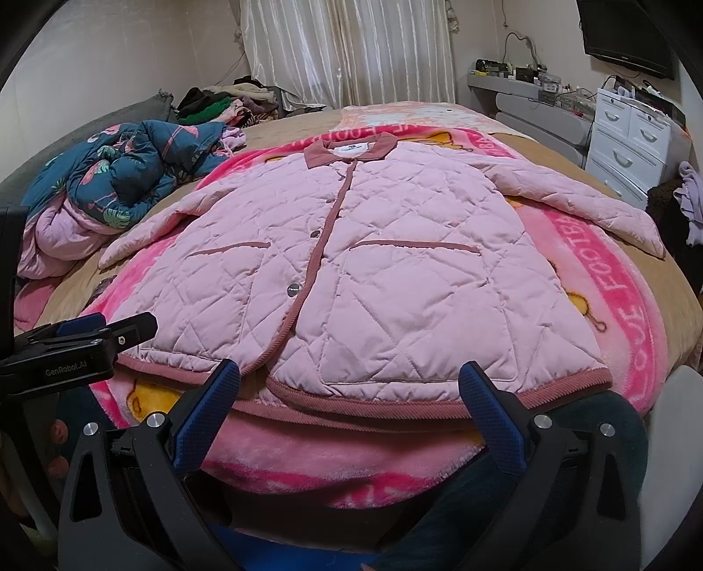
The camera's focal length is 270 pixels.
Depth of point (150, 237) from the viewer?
Approximately 0.506 metres.

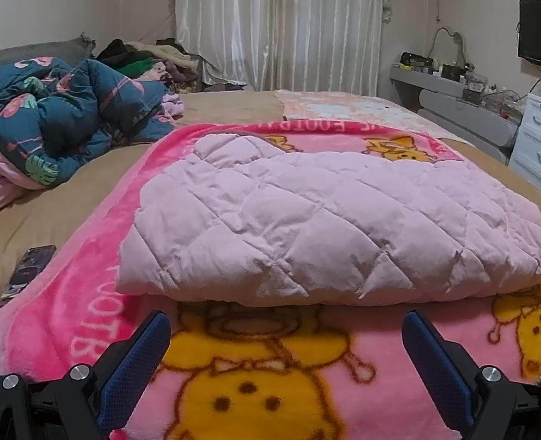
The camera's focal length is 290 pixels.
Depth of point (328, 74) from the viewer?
Approximately 2.716 metres.

